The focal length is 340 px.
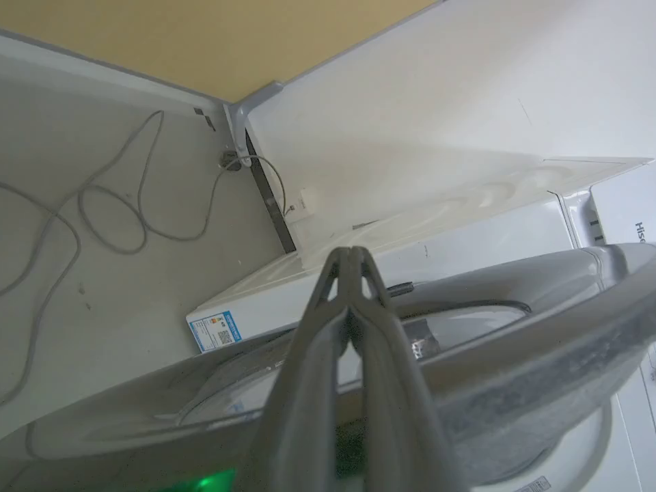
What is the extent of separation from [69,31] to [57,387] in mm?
583

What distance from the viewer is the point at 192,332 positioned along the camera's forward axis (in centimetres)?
74.7

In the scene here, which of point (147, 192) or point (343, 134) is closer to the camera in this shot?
point (147, 192)

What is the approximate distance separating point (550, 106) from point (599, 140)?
0.15 metres

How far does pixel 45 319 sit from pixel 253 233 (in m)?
0.57

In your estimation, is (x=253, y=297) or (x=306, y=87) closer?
(x=253, y=297)

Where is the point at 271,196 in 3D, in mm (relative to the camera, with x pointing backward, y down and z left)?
(-1195, -176, 199)

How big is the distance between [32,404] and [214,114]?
2.831 feet

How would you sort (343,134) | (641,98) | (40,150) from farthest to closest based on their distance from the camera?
(343,134)
(641,98)
(40,150)

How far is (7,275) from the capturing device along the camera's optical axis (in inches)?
20.15

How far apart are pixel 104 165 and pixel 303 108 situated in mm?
620

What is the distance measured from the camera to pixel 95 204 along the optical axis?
659 mm

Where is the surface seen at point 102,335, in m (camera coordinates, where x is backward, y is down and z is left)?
(-0.599, 0.154, 0.386)

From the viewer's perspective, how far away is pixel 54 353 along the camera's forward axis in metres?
0.53

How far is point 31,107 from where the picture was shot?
24.03 inches

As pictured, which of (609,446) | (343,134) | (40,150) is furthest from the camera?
(343,134)

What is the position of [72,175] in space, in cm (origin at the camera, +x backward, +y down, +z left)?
(-63.9, -13.0, 47.2)

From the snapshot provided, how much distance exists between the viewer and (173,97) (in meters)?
0.93

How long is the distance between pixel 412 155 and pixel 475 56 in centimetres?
31.9

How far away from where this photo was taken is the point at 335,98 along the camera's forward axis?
1054 mm

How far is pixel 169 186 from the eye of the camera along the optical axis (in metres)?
0.83

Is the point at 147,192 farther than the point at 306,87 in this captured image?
No

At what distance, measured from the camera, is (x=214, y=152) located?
100.8cm
